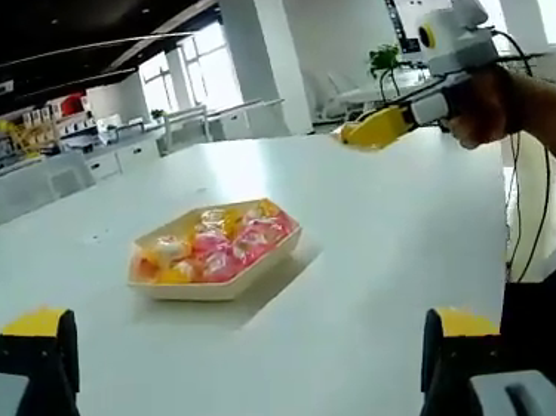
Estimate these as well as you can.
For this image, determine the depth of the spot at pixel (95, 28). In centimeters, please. 364.8 cm
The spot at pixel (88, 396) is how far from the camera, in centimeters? 18.4 cm
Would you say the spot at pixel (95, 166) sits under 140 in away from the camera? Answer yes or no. yes
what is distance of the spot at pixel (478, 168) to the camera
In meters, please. 0.427 m
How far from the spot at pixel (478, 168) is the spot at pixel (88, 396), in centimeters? 56.8 cm
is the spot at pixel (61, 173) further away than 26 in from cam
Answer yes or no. yes
